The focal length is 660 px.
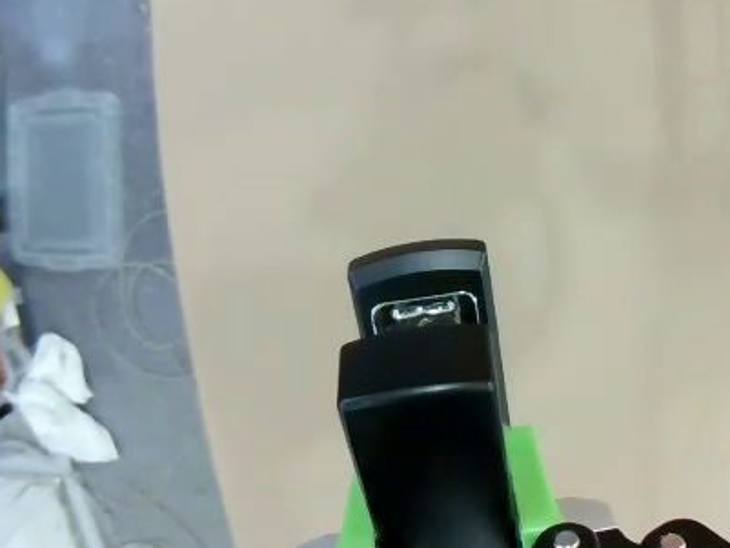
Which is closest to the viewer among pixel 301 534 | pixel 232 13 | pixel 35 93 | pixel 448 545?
pixel 448 545

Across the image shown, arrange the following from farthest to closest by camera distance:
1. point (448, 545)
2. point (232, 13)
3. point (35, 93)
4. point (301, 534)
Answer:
1. point (35, 93)
2. point (301, 534)
3. point (232, 13)
4. point (448, 545)

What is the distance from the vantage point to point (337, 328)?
0.456 m

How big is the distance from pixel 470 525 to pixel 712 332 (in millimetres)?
418

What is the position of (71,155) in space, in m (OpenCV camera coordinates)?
(-0.641, -0.258, 1.331)

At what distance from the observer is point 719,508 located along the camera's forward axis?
48.7 cm

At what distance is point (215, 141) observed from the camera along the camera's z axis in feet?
1.396

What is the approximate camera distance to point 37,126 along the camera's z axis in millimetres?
1320

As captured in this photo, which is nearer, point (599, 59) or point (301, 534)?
point (599, 59)

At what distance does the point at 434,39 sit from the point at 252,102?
4.95 inches

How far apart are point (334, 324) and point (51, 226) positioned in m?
1.157

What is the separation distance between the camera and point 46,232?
1380mm

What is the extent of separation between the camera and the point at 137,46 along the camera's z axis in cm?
125.9

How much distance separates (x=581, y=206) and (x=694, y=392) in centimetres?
17.9

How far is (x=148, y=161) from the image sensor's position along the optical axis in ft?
4.320

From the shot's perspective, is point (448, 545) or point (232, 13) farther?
point (232, 13)

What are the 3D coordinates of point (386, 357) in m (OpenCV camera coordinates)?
(0.004, 0.015, 0.118)

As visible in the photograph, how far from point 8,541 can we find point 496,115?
4.983ft

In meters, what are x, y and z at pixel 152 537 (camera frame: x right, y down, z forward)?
(-0.569, 0.684, 1.581)

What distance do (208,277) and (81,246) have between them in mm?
1077

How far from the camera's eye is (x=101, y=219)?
136.2cm

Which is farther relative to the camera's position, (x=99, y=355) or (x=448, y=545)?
(x=99, y=355)

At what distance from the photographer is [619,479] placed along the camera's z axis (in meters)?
0.484
